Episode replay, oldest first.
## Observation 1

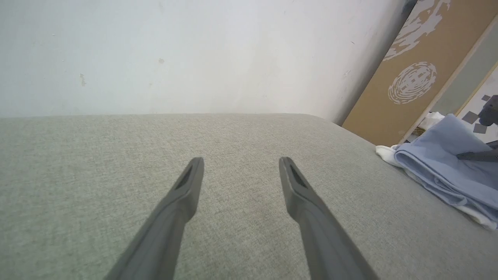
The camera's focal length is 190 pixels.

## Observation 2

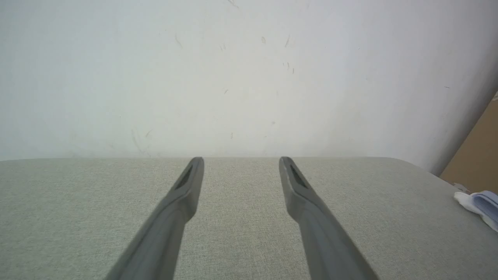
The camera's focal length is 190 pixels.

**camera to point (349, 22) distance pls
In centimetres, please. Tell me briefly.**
Around 50.1 cm.

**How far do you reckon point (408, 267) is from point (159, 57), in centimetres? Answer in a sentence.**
It's about 59.1 cm.

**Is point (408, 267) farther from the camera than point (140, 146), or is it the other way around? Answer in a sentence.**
Point (140, 146), it's more distant.

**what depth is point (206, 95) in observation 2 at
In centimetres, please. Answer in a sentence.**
It's 50.7 cm away.

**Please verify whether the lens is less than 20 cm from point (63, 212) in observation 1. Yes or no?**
Yes.

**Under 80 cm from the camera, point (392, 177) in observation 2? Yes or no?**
Yes.

